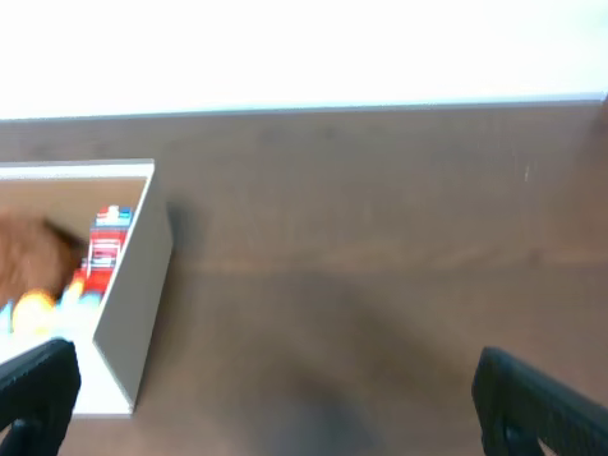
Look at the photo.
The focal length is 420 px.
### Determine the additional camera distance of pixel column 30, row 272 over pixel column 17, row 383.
About 24.7 cm.

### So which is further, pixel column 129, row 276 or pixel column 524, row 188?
Pixel column 524, row 188.

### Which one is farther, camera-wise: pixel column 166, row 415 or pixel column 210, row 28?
Pixel column 210, row 28.

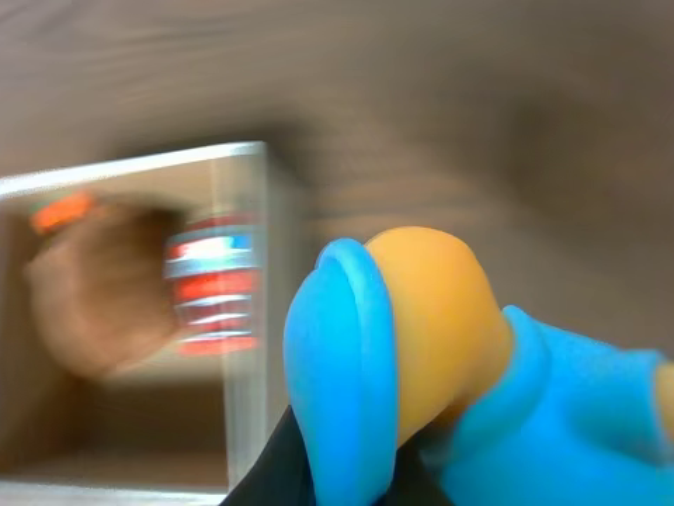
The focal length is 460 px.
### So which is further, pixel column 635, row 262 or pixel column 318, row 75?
Pixel column 318, row 75.

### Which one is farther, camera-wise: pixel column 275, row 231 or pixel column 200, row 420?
Pixel column 200, row 420.

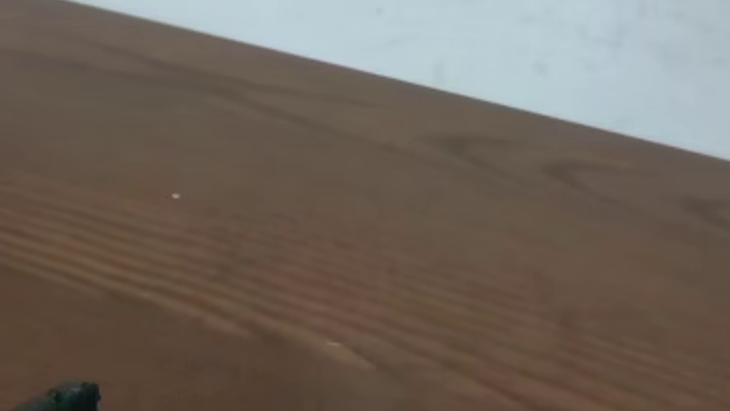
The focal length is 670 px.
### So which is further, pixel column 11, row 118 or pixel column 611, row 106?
Pixel column 611, row 106.

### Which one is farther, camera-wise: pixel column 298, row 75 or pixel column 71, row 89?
Pixel column 298, row 75.

